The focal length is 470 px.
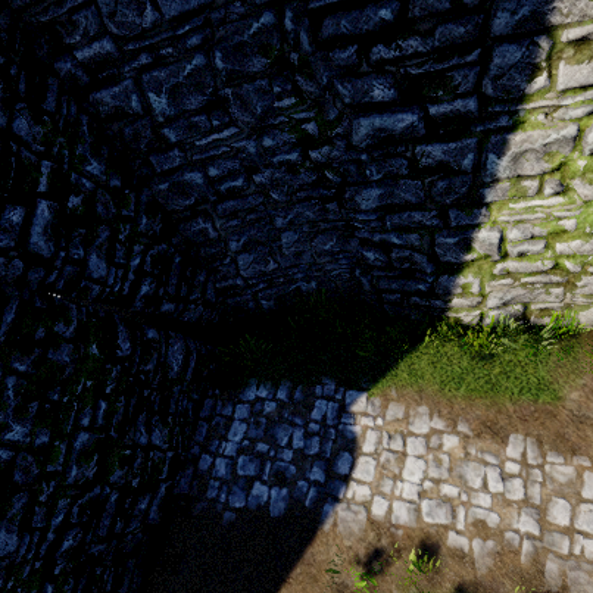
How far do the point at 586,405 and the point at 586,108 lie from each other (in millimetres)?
3934

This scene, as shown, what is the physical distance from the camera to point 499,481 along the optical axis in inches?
252

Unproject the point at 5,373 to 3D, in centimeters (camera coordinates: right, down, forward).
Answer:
(-324, 85, 504)

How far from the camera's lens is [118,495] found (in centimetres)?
631

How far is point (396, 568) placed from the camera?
6.16 m

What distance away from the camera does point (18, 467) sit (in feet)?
16.9

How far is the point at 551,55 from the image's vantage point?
15.0ft

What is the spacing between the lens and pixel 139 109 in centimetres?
571

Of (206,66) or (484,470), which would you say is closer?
(206,66)

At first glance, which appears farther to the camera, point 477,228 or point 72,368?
point 477,228

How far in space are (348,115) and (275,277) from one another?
10.2ft

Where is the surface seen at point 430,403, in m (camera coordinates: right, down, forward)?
(1.96, 1.60, 7.10)

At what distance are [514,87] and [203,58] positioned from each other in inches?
130

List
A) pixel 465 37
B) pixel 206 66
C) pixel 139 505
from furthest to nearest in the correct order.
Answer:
1. pixel 139 505
2. pixel 206 66
3. pixel 465 37

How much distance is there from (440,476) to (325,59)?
18.0 ft

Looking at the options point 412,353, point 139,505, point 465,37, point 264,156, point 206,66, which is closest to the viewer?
point 465,37

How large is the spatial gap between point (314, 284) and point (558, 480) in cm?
435

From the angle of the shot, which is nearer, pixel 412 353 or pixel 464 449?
pixel 464 449

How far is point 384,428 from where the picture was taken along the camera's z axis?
23.2 ft

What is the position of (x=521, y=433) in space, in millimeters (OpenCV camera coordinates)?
(3061, 1879, 6626)

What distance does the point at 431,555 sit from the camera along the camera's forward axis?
20.2 ft

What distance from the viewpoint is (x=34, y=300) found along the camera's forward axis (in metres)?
5.36

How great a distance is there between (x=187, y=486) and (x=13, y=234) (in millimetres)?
4581
